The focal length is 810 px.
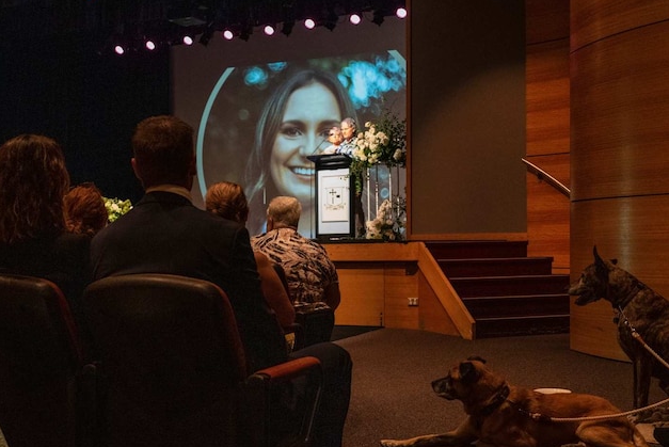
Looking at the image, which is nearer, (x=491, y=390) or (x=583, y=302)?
(x=491, y=390)

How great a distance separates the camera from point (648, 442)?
3.63 m

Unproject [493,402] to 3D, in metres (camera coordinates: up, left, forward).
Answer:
(-0.73, -0.64, 3.32)

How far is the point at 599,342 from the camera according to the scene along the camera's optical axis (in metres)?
5.89

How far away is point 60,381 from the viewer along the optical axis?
6.51 feet

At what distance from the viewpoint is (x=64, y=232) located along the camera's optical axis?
7.78 feet

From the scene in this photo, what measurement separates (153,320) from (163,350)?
0.07 m

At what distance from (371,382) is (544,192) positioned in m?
4.25

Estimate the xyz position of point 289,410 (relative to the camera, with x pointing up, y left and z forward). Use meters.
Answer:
(-0.49, 0.12, 2.14)

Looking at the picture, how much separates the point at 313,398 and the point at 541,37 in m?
7.26

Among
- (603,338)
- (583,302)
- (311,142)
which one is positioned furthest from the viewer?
(311,142)

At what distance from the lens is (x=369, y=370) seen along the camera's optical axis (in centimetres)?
545

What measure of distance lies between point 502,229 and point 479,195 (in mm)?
452

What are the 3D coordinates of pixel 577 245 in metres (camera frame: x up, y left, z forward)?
(-0.17, -1.81, 6.10)

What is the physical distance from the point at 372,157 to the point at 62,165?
6083mm

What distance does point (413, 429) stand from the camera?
12.6 ft

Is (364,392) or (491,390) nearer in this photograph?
(491,390)

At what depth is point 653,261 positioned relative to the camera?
17.6 ft

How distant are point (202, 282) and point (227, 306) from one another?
0.08 m

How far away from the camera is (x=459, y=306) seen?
23.3 ft

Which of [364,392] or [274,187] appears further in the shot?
[274,187]

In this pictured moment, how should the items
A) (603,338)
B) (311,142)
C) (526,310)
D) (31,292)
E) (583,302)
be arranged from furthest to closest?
1. (311,142)
2. (526,310)
3. (603,338)
4. (583,302)
5. (31,292)

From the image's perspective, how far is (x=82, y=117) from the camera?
13.4 m
